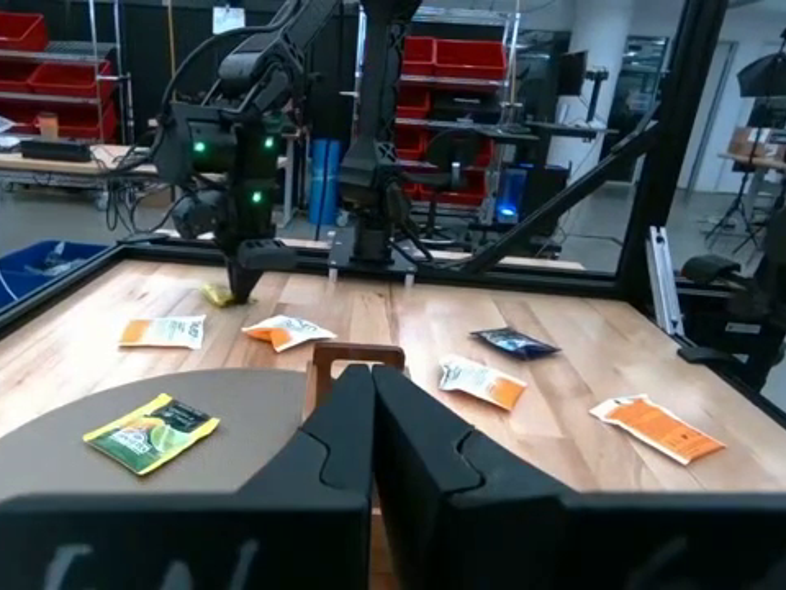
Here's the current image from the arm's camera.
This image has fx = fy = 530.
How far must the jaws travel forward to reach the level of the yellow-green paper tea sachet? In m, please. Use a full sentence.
The gripper's remaining advance to be level with the yellow-green paper tea sachet is 0.243 metres.
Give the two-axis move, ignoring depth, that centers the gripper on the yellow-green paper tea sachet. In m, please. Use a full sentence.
To line the gripper up with the yellow-green paper tea sachet, it should move 0.133 metres to the left and 0.171 metres down.
